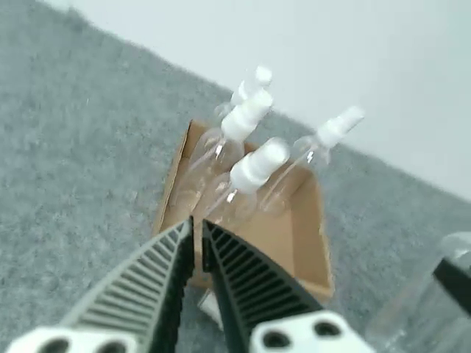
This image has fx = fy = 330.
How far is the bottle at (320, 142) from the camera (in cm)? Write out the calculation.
Physical size: about 16.9 cm
Endpoints: (260, 207), (354, 106)
Apparent size = sqrt((354 - 260)^2 + (207 - 106)^2) = 138 px
Distance from the camera = focal length * physical size / apparent size = 330 * 16.9 / 138 = 40.4 cm
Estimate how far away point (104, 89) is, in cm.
45.1
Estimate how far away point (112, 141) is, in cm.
39.6
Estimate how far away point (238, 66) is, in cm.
56.9
